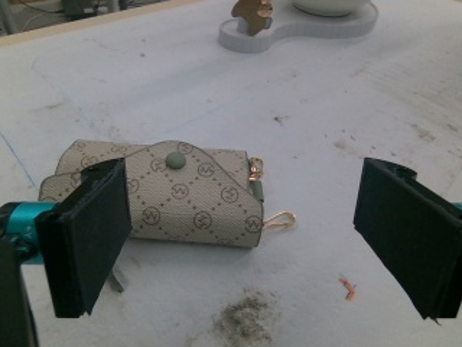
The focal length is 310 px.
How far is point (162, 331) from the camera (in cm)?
13.6
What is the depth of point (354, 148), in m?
0.231
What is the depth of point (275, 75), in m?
0.301
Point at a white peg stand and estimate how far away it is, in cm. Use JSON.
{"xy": [295, 23], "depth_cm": 36.2}
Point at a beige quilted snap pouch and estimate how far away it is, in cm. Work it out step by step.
Pixel: (195, 185)
Edge pixels: (148, 237), (156, 143)
Size in pixels = √((156 - 148)² + (237 - 143)²) = 94 px
True size ≈ 4.9 cm
Depth = focal length × true size / size in pixels = 310 × 4.9 / 94 = 16.2 cm
